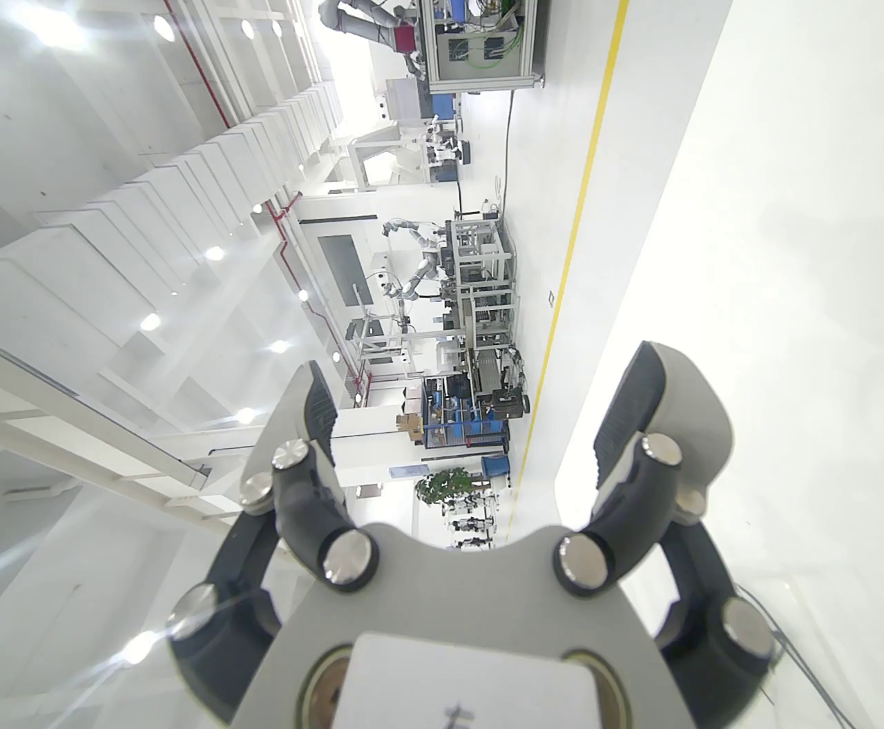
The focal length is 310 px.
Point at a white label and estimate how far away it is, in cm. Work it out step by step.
Position in the image: (400, 682)
Edge pixels: (344, 681), (594, 681)
Span in the image = 594 − 344 = 250 px
Actual span ≈ 3.4 cm
Distance = focal length × actual span ÷ span in the image = 310 × 3.4 ÷ 250 = 4.2 cm
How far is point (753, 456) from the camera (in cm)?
23.9
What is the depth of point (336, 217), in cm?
633.5
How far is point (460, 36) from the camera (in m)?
2.35
